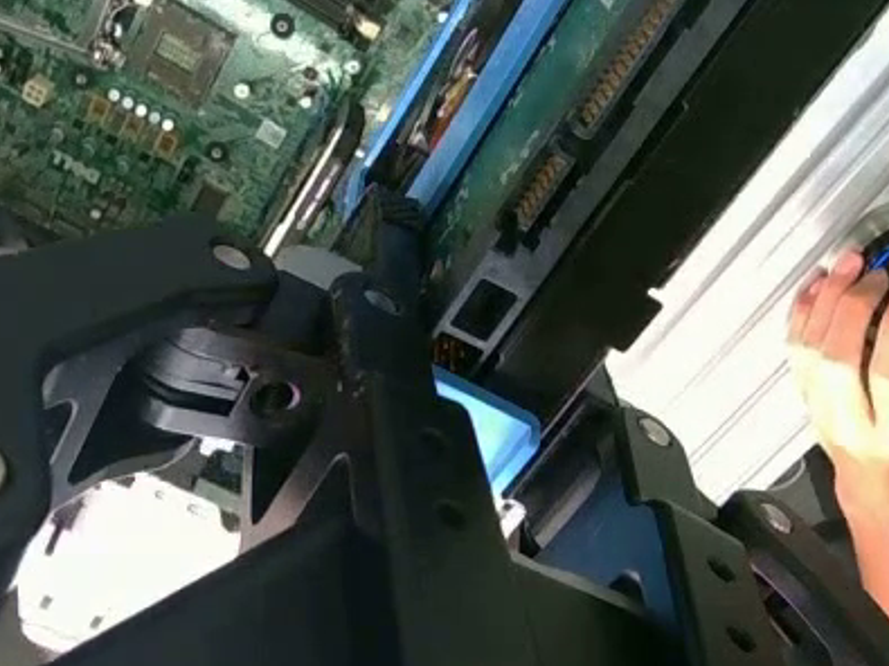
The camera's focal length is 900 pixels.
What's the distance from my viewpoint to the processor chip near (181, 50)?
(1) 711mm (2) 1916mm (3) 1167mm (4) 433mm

4

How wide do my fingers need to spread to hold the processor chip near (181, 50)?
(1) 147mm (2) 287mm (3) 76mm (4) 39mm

4

